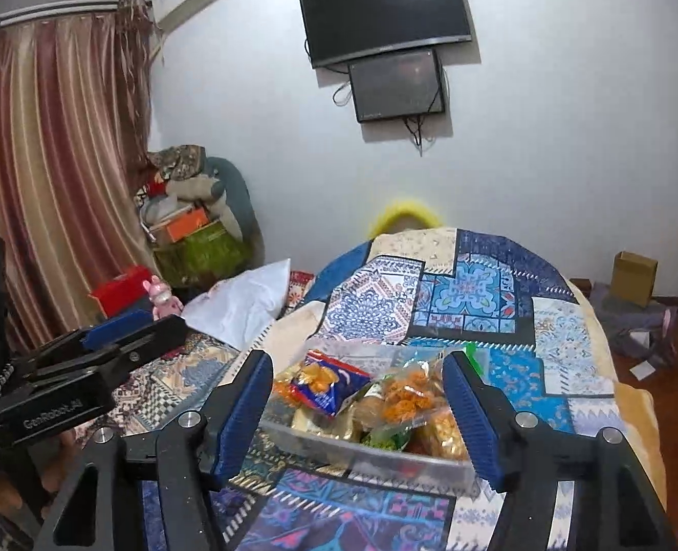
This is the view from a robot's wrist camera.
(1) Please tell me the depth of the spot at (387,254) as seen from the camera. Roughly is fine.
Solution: 676 millimeters.
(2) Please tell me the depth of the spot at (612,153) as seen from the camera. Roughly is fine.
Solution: 895 millimeters.
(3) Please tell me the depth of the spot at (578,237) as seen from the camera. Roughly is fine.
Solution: 1135 millimeters.
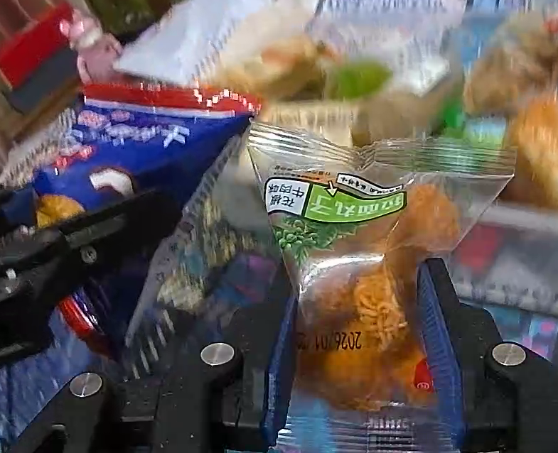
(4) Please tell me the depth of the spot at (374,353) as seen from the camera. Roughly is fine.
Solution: 109 millimeters.
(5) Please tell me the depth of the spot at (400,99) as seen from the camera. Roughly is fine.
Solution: 205 millimeters.
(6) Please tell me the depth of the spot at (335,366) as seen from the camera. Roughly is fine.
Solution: 110 millimeters.
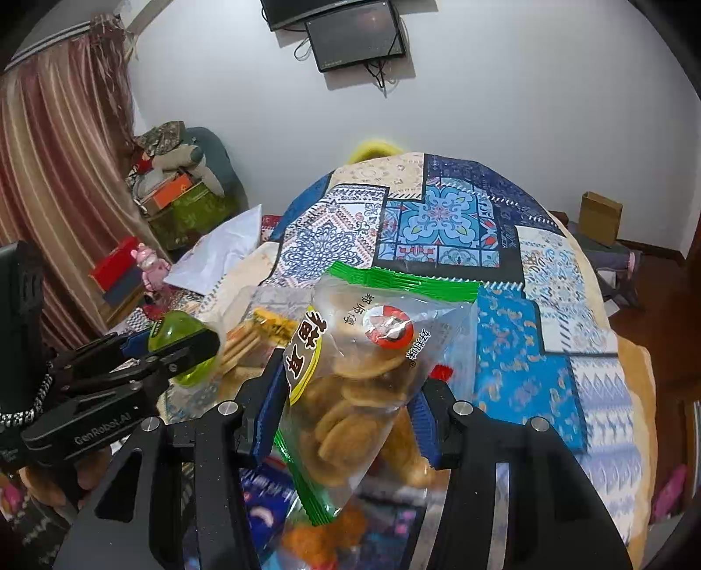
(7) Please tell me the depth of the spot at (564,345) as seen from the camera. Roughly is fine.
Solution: 218 millimeters.
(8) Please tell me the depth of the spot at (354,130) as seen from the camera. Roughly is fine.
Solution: 1135 millimeters.
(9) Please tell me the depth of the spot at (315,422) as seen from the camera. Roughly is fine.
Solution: 89 millimeters.
